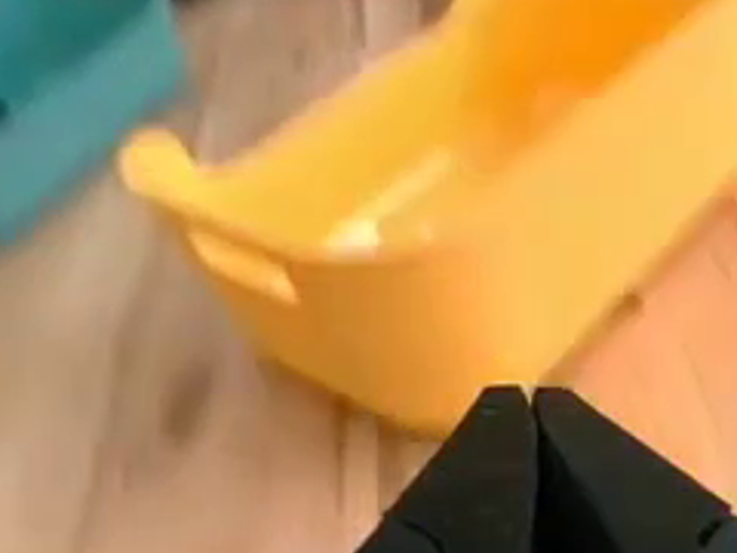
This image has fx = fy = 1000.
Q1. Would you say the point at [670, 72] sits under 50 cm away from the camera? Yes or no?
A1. Yes

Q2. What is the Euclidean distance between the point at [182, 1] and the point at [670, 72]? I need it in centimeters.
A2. They're about 51.0 cm apart.

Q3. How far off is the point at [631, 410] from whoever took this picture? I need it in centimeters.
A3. Approximately 27.1 cm.

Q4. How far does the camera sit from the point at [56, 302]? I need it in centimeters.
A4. 41.8 cm, roughly.

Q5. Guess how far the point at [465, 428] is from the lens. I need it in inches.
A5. About 3.6 in from the camera.

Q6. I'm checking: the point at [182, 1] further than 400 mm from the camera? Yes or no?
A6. Yes

